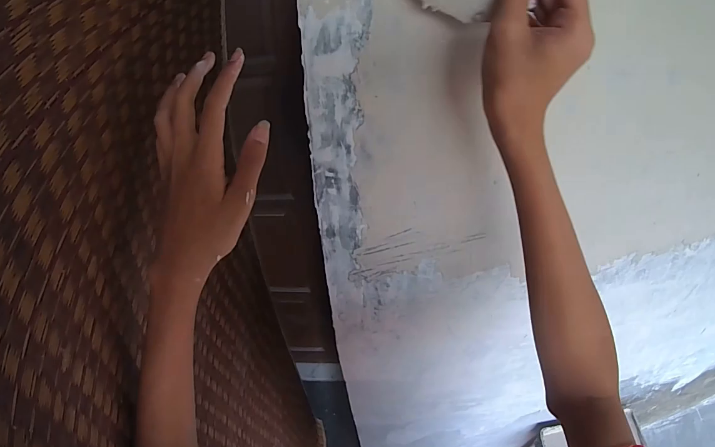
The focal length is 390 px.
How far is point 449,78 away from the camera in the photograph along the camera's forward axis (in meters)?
0.311

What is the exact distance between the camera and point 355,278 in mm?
486

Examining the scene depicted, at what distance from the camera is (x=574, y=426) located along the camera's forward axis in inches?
9.59

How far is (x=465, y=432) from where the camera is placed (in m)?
0.891

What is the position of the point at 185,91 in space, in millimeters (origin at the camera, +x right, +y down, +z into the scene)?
(-133, -97, 259)

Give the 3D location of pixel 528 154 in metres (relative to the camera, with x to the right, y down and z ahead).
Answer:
(0.112, -0.045, 0.233)

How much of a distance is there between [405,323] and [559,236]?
13.44 inches

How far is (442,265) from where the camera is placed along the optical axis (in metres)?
0.468

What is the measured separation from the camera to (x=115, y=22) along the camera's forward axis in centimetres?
20.9

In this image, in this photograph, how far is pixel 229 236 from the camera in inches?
11.03

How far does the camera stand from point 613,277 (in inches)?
19.13

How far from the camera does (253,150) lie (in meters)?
0.278

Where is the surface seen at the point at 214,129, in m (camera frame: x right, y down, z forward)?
(-0.104, -0.066, 0.258)

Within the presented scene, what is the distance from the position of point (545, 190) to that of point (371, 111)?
173mm

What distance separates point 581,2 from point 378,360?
0.582 m
